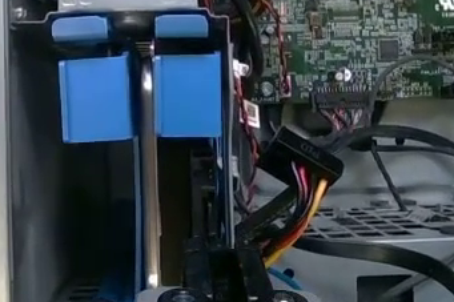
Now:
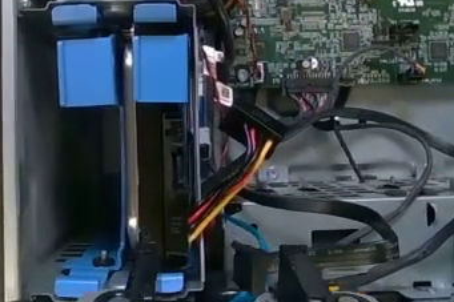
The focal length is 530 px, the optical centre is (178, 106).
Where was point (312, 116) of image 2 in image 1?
[346, 135]
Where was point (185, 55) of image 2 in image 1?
[218, 78]
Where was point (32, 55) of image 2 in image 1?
[28, 77]
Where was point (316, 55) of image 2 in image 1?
[349, 65]
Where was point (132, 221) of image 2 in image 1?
[152, 278]
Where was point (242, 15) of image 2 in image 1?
[272, 22]
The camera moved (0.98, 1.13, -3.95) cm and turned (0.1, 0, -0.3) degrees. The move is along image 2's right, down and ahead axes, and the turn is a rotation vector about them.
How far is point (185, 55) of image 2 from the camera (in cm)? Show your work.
Match in image 1: (218, 78)
Lens distortion: small
Without the rotation = (218, 78) rotated by (-0.1, 0, 0.3) degrees = (218, 79)
Parallax in x = 218 − 185 = 33 px
Pixels from centre = 218 − 178 = 40 px
Depth = (focal length × move right − pixels from centre × move ahead) / parallax = (530 × 0.98 − 40 × (-3.95)) / 33 = (519.4 − (-158)) / 33 = 677.4 / 33 = 20.5 cm
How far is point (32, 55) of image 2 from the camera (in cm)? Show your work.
Match in image 1: (28, 77)
Lens distortion: small
Without the rotation = (28, 77) rotated by (-0.1, 0, 0.3) degrees = (28, 77)
Parallax in y = 77 − 55 = 22 px
Pixels from centre = 77 − 106 = -29 px
Depth = (focal length × move down − pixels from centre × move ahead) / parallax = (530 × 1.13 − (-29) × (-3.95)) / 22 = (598.9 − 114.55) / 22 = 484.35 / 22 = 22.0 cm
